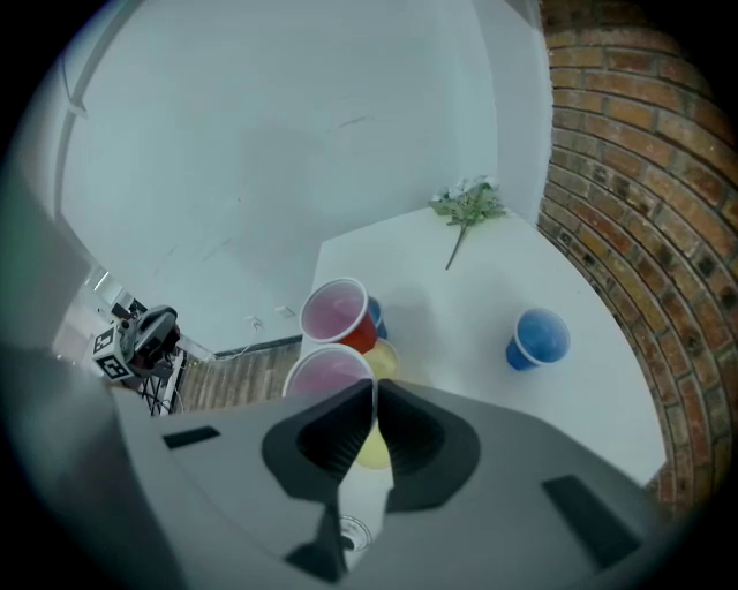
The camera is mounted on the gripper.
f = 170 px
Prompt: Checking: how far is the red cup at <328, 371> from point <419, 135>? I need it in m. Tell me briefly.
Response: Straight-line distance, the red cup at <328, 371> to point <419, 135>: 0.660m.

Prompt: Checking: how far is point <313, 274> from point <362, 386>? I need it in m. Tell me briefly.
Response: Straight-line distance, point <313, 274> to point <362, 386>: 0.798m.

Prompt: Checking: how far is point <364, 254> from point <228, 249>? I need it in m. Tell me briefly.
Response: Straight-line distance, point <364, 254> to point <228, 249>: 0.690m.

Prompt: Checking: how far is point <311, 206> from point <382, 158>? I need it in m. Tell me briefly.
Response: Straight-line distance, point <311, 206> to point <382, 158>: 0.299m.

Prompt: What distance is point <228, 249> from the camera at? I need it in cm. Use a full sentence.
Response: The range from the camera to point <228, 249> is 65.6cm.

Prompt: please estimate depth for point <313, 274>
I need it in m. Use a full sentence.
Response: The depth of point <313, 274> is 0.821m.

